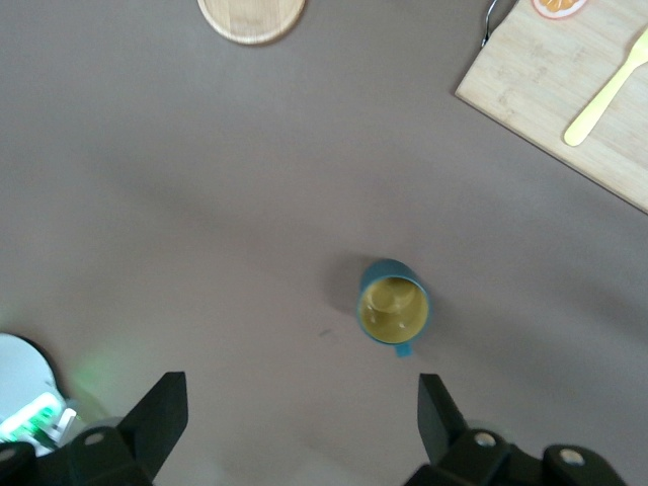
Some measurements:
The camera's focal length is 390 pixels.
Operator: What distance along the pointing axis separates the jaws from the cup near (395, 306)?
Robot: 14.3 inches
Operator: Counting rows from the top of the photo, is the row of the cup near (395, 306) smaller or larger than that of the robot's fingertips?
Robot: smaller
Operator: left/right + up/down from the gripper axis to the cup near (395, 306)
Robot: 4.0 inches to the right and 1.9 inches down
